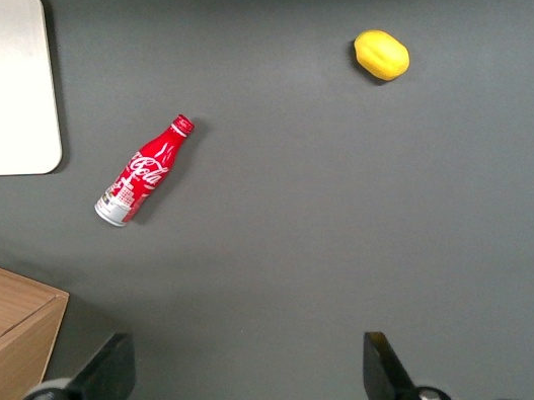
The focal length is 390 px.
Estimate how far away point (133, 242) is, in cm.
61.5
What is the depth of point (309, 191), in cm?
60.2
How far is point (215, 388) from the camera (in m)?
0.66
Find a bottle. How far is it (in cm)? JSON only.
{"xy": [150, 164], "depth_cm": 54.7}
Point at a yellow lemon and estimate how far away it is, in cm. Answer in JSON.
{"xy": [382, 56], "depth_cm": 52.1}
